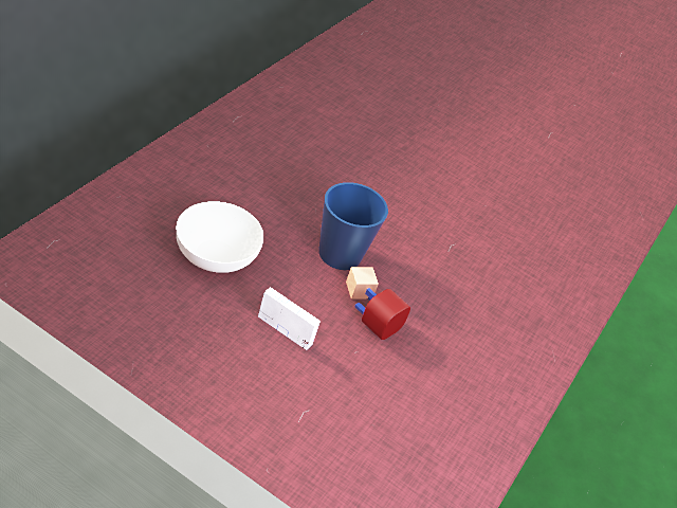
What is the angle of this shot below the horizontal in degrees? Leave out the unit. 43
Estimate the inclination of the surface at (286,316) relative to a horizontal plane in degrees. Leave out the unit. 90
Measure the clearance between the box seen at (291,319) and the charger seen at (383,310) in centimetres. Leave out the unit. 6.7
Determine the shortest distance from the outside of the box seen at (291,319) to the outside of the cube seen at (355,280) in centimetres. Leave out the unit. 9.0
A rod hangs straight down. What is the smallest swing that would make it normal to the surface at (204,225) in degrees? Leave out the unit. 43
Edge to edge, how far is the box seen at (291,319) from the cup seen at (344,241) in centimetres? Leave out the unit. 10.9
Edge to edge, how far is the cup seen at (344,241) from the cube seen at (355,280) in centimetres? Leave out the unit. 1.6
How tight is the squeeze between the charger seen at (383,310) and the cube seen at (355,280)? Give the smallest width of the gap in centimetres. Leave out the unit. 0.6
